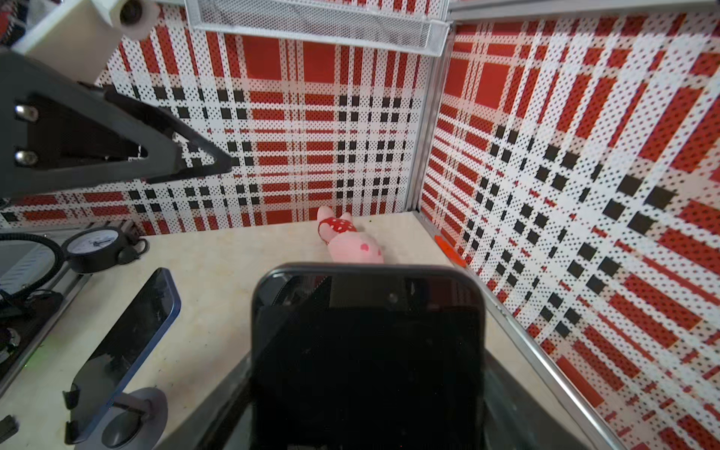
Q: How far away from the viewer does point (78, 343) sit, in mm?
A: 366 millimetres
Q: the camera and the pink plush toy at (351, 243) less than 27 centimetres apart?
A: No
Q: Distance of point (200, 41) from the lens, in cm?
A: 47.3 centimetres
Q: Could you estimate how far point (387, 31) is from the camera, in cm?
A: 52.3 centimetres
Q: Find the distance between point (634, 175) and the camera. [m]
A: 0.310 metres
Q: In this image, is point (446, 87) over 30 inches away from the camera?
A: No
